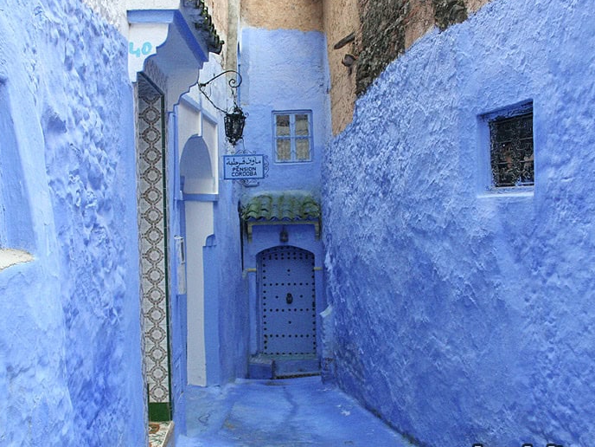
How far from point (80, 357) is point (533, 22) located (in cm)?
306

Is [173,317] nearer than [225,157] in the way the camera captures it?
Yes

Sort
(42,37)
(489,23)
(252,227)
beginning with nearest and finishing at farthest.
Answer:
(42,37), (489,23), (252,227)

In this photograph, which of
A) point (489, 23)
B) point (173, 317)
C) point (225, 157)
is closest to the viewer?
point (489, 23)

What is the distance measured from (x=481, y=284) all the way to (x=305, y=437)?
327cm

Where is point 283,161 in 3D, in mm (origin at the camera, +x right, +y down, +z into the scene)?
(-249, -1070, 12297)

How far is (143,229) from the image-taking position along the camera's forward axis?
559cm

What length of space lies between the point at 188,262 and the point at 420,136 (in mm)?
4637

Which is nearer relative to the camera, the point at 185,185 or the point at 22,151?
the point at 22,151

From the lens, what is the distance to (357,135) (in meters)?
8.58

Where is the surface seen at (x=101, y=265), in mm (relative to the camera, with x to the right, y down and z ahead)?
(-992, 212, 3564)

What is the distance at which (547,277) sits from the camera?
4.05m

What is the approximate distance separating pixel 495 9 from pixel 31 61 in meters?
3.11

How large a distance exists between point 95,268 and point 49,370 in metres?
1.07

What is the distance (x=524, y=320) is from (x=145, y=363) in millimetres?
2666

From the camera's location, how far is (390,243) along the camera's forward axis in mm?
7001

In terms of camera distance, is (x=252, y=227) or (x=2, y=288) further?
(x=252, y=227)

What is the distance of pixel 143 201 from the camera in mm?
5621

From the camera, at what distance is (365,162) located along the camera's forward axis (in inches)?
319

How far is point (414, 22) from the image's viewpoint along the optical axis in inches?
243

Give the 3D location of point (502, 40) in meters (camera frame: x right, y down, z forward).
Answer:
(1.29, -1.15, 4.51)

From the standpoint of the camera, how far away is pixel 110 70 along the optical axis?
3.86 metres

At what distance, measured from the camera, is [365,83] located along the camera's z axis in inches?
323
